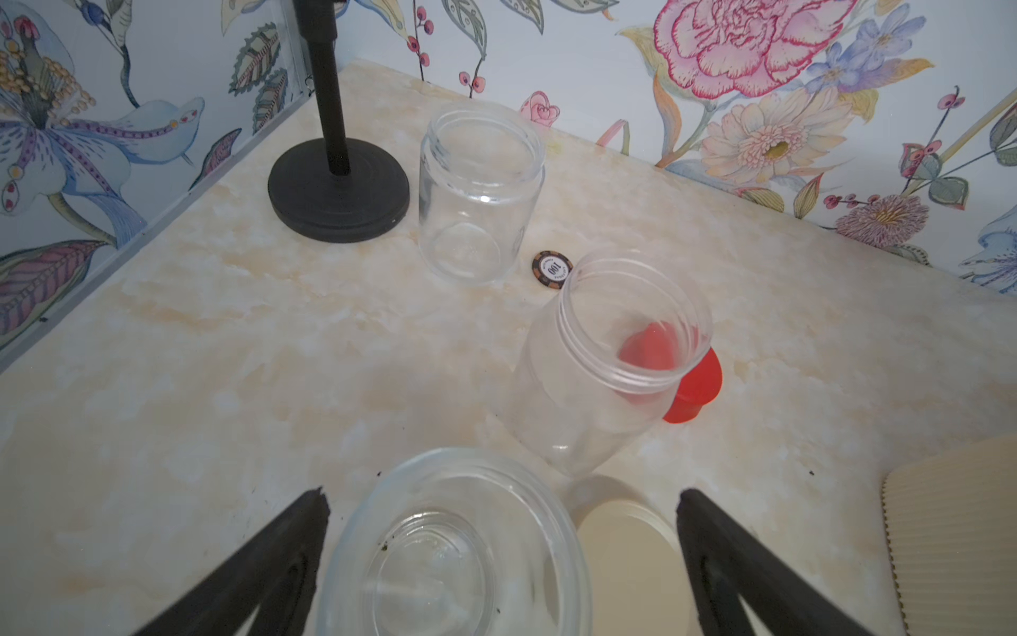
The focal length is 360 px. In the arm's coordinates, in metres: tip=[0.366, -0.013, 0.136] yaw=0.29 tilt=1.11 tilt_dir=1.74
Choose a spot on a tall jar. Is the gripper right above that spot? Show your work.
Tall jar: at (599, 373)
Going straight down, the gripper lands at: (452, 550)
Gap right in the image ≈ 0.040 m
Gap up in the image ≈ 0.047 m
Image right, in the arm's axes = (cos(yaw), sin(yaw)) = (cos(0.29), sin(0.29)) = (0.958, 0.286)
Image up, in the arm's axes = (-sin(yaw), cos(yaw)) = (-0.286, 0.958)
Move = gap right × image right + gap up × image up = 0.040 × (0.958, 0.286) + 0.047 × (-0.286, 0.958) = (0.025, 0.056) m
New position = tip + move = (0.366, -0.013) + (0.025, 0.056) = (0.391, 0.043) m
Length of the move = √(0.025² + 0.056²) = 0.061 m
Lined up (within 0.02 m)? 0.061 ≥ 0.02, so no
